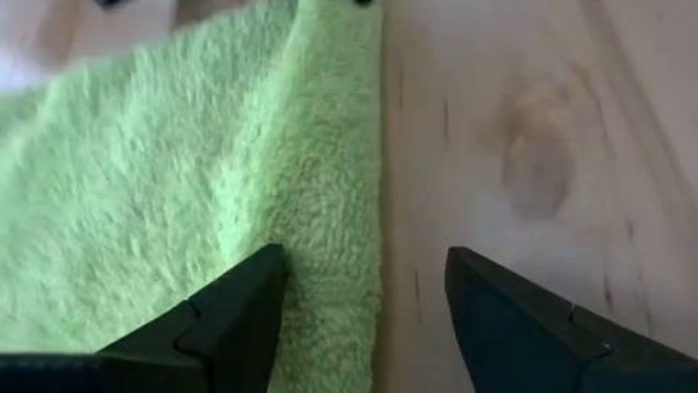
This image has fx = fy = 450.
closer one? the spot at [119, 248] / the spot at [281, 127] Answer: spot at [281, 127]
How long would a straight line from the spot at [307, 251] to the spot at [119, 248] be (metres)? Roughly is fine. Answer: 0.08
Which is farther from the spot the photo was taken from, the spot at [497, 284] or the spot at [307, 251]? Answer: spot at [307, 251]
Straight-line distance, the spot at [586, 44] to the spot at [540, 225] (metres)? Roughly is fine. Answer: 0.05
How far off is the spot at [274, 216] from whoever took this picture (metres)? Roughly is fine. Answer: 0.11
What's the z-distance of the spot at [586, 44] from the camera (metres)? Roughly is fine. Answer: 0.12
I'd like to know the distance between the spot at [281, 127] and the spot at [497, 284]. (Unit: metres) Roughly is fine. Answer: 0.07
What depth would a depth sensor at the camera report for the spot at [540, 225] (metres)? Roughly is fine. Answer: 0.11
